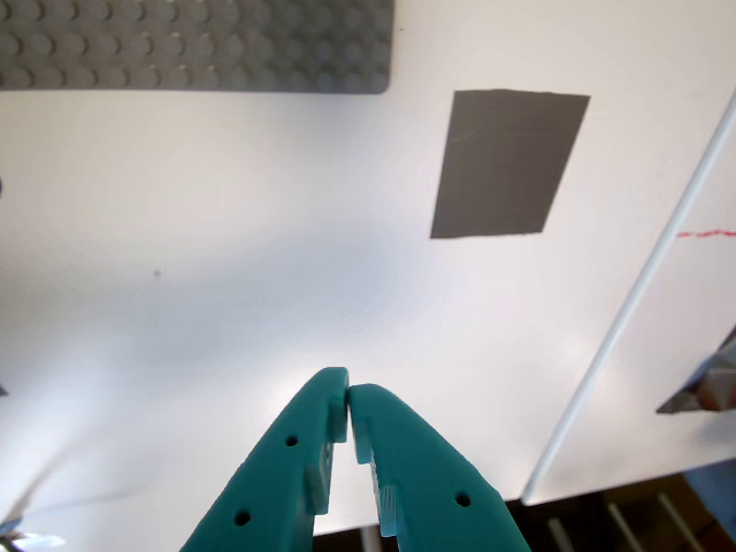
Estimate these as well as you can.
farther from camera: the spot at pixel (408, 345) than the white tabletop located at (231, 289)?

yep

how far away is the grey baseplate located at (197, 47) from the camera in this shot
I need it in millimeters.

That's 94 millimeters.

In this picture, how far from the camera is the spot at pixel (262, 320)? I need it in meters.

Looks like 0.156 meters.

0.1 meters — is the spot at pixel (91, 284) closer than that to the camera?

nope

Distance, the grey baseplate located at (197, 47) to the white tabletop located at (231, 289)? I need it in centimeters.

Somewhere around 7.7 centimeters.

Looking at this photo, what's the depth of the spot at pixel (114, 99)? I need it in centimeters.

The depth is 10.0 centimeters.

